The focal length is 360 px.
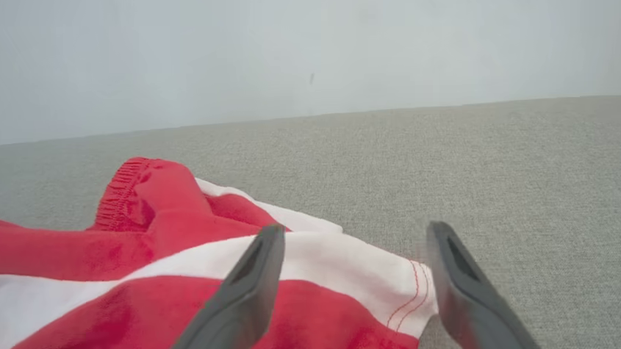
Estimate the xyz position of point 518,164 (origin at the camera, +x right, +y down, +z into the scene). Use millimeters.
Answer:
(153, -8, 248)

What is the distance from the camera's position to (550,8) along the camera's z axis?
0.423 meters

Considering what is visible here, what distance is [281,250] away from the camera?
100mm

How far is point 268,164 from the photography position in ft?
1.017

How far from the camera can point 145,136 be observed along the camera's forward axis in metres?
0.419

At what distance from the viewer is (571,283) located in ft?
0.524

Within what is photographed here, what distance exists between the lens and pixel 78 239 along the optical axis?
19.3 cm

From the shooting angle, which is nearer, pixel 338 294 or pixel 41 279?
pixel 338 294

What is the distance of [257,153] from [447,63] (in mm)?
313

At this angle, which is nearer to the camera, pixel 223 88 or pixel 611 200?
pixel 611 200

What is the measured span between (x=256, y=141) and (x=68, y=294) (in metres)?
0.208

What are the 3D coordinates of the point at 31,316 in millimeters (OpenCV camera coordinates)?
(-124, 64, 174)

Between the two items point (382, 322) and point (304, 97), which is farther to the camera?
point (304, 97)

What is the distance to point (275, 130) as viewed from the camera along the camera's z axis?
0.385 m

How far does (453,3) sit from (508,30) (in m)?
0.081

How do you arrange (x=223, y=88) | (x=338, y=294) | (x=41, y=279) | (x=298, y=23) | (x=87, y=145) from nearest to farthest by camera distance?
(x=338, y=294)
(x=41, y=279)
(x=87, y=145)
(x=298, y=23)
(x=223, y=88)

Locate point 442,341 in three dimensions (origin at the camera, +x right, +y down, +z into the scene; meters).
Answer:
(0.059, 0.076, 0.153)

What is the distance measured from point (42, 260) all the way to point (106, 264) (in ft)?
0.104

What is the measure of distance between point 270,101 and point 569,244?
466mm

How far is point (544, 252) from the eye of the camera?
7.01 inches

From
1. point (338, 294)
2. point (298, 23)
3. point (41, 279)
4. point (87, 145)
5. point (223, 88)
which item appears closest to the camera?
point (338, 294)

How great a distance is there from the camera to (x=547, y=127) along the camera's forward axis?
29.3 centimetres

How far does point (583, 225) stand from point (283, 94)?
45.0cm
